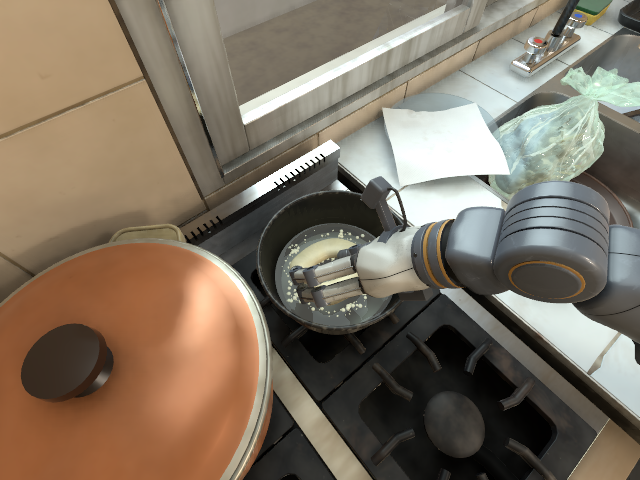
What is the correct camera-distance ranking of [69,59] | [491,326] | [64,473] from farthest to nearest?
[491,326], [69,59], [64,473]

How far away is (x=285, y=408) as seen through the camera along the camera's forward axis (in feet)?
1.414

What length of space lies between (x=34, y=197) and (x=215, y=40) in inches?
10.14

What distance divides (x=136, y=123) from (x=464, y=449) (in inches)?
20.58

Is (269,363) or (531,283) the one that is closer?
(531,283)

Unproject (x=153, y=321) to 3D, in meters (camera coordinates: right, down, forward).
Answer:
(-0.135, 0.066, 0.287)

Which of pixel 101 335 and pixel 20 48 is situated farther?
pixel 20 48

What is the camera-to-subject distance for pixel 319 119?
0.593 m

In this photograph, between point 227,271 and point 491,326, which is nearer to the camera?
point 227,271

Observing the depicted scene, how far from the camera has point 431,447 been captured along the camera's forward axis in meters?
0.465

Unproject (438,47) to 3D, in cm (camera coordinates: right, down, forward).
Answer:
(23.7, -38.5, 70.5)

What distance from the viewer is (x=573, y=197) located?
0.749 feet

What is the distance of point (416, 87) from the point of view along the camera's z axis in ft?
2.351

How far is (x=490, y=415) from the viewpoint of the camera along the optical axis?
0.485 metres

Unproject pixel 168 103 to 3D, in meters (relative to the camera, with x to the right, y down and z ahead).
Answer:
(-0.171, -0.154, 0.399)

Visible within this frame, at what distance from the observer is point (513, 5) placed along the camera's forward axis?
0.792m

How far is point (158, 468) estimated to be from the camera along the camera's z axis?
0.239 meters

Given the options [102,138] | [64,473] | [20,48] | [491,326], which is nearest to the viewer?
[64,473]

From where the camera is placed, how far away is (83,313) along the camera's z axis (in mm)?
290

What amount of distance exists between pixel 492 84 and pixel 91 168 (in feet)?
2.487

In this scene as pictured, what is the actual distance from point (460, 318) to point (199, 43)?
0.465 m

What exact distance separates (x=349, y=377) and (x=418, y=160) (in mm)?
371

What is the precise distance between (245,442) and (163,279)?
15.1cm
